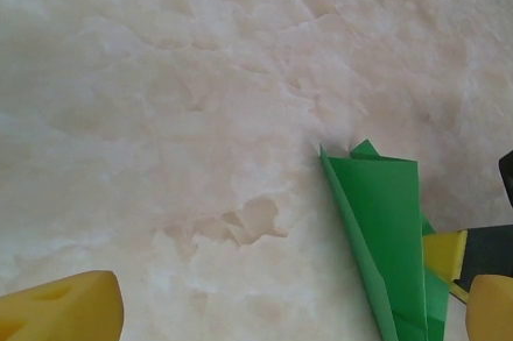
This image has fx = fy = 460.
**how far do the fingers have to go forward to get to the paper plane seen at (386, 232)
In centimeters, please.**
16.6 cm

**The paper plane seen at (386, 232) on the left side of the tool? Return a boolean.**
false

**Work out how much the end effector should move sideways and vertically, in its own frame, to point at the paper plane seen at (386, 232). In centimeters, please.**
right: 5.9 cm and down: 11.6 cm

